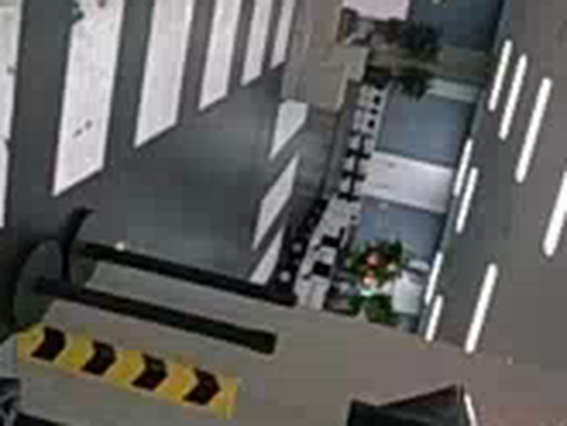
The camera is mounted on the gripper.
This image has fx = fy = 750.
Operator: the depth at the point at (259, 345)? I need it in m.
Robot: 2.52
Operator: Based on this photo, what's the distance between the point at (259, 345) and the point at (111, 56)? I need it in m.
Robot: 1.23
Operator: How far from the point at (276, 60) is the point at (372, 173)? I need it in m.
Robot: 9.75
